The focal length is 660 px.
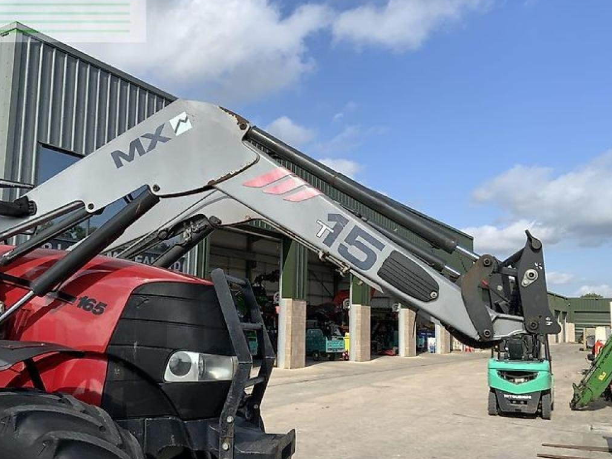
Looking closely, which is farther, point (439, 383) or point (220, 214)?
point (439, 383)

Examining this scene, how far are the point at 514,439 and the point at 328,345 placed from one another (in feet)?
53.4

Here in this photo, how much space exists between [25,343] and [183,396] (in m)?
0.80

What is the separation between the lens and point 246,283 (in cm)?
412

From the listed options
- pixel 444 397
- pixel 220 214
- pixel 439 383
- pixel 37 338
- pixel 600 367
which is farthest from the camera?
pixel 439 383

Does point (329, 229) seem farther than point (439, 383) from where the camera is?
No

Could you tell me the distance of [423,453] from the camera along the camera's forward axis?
8397 millimetres

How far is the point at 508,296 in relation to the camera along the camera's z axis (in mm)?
3765

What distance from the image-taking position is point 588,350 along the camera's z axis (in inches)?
1401

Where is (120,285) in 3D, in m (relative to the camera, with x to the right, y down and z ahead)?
(-0.97, 0.29, 3.39)

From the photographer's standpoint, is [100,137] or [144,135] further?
[100,137]

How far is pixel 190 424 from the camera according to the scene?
3.25 m

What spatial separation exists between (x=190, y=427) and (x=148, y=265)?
1.08m

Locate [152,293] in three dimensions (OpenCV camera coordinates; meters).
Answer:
(-0.79, 0.33, 3.33)

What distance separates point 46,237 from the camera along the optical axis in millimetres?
3436

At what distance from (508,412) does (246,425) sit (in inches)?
370

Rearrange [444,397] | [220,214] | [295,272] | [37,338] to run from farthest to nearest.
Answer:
[295,272] → [444,397] → [220,214] → [37,338]

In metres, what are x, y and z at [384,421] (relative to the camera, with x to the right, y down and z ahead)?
(1.28, 3.15, 10.82)

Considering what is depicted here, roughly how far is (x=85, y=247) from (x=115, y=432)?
1043 millimetres

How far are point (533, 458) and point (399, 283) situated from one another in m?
5.95

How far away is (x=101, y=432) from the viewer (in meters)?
2.65

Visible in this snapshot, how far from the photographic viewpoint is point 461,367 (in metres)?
24.1

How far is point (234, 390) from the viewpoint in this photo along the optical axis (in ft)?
10.3
